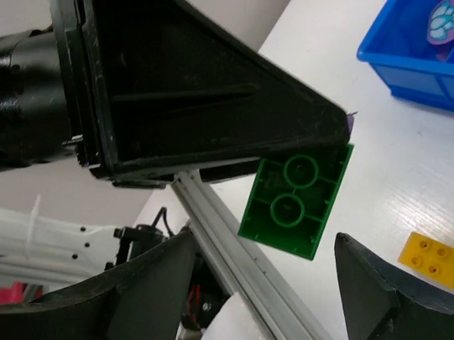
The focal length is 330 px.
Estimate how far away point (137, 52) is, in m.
0.113
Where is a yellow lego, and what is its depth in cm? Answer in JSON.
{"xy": [451, 268], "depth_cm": 26.7}
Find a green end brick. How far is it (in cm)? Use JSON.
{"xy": [295, 188], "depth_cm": 12.4}
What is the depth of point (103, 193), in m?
0.712
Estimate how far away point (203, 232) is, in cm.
58.9
